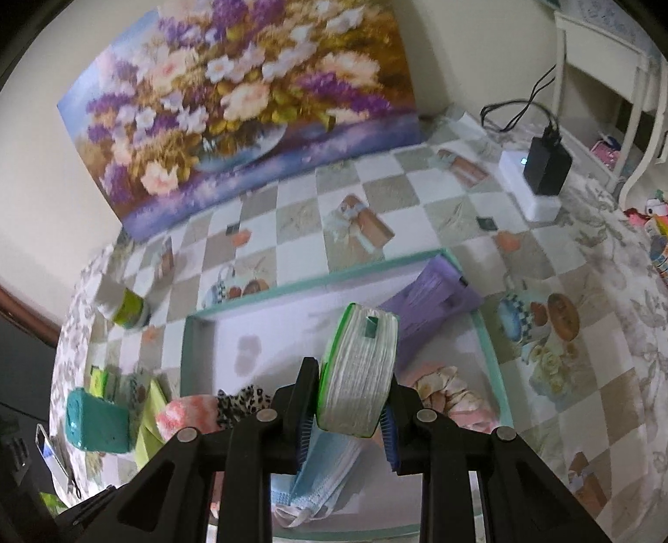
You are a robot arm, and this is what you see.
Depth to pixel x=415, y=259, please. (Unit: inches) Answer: It's about 10 inches away.
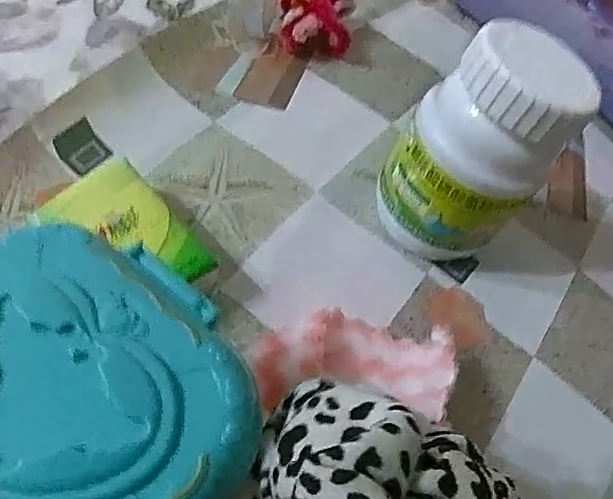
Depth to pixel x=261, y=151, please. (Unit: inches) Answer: It's about 10 inches away.
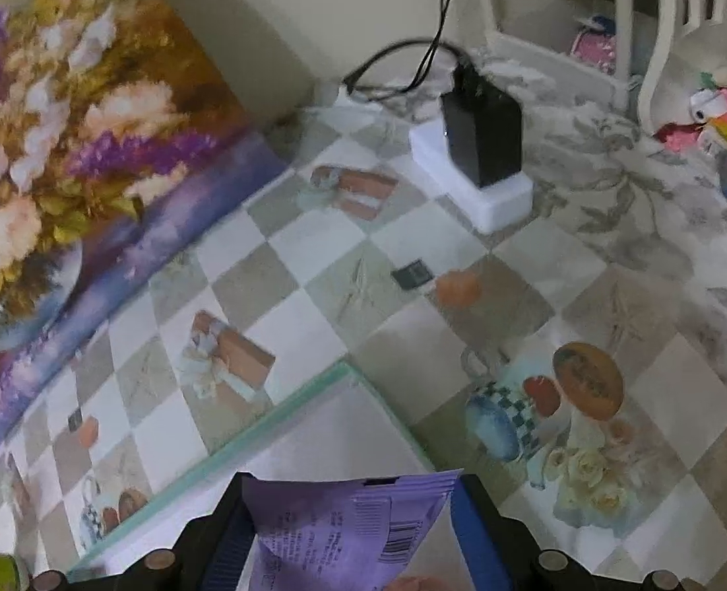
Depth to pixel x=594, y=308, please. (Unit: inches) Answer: It's about 9 inches away.
